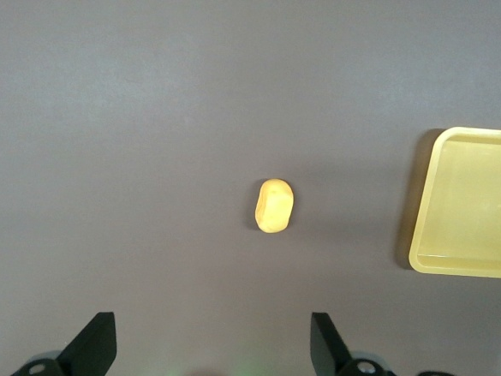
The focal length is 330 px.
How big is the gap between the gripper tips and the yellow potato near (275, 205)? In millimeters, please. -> ~392 millimetres.
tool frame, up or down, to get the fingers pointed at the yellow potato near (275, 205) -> Up.
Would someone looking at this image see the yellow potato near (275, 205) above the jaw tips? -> Yes.
